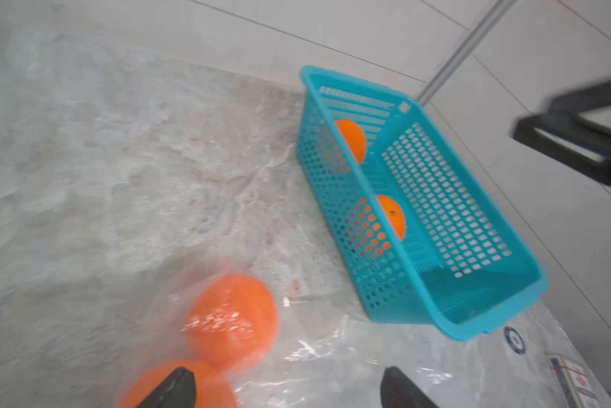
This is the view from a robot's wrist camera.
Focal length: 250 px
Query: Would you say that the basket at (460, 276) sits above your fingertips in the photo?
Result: yes
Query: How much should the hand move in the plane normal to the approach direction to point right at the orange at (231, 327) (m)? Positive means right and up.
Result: [-0.042, -0.059]
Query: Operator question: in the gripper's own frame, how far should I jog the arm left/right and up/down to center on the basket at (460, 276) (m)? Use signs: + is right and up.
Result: [0.277, -0.150]
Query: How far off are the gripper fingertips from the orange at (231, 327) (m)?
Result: 0.107
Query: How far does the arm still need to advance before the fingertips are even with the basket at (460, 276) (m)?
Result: 0.263
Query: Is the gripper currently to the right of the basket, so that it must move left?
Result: no
